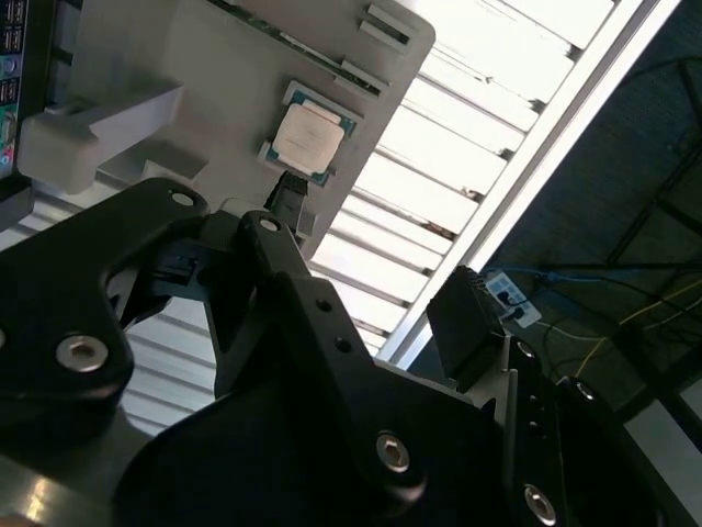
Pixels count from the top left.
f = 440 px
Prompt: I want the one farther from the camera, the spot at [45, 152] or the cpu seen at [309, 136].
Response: The cpu seen at [309, 136]

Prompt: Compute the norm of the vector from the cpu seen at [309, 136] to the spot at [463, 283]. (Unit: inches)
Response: 7.9 in

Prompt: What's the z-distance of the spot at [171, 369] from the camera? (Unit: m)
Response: 0.455 m

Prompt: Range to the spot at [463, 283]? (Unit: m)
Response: 0.147 m

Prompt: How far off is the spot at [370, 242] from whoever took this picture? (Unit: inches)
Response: 14.8 in

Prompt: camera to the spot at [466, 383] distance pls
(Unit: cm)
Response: 12.7 cm

